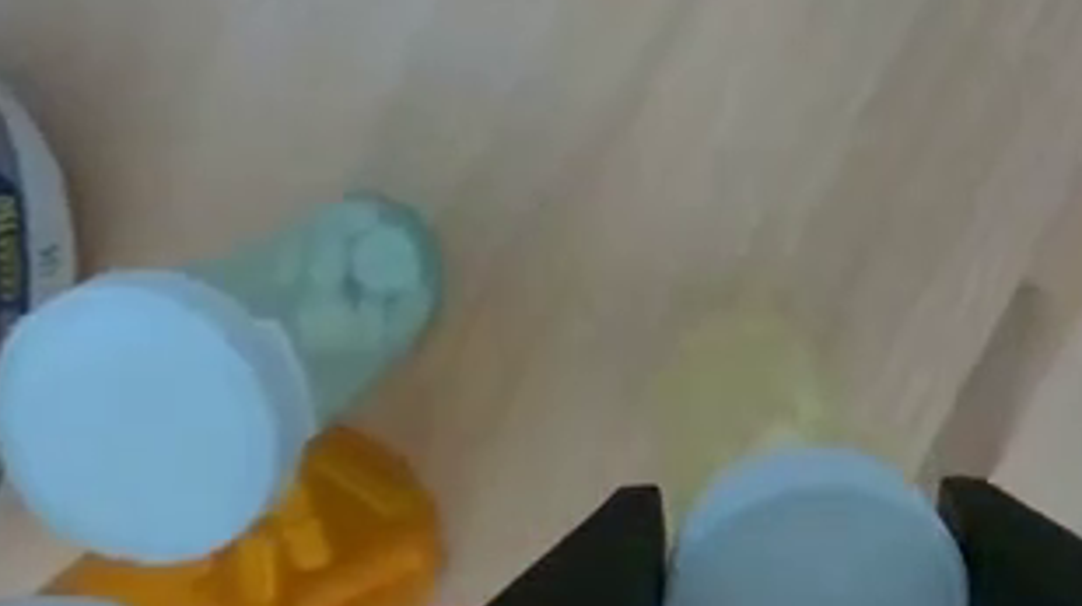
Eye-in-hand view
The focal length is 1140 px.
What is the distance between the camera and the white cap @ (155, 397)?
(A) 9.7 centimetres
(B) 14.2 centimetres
A
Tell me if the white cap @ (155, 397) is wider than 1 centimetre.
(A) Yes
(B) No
A
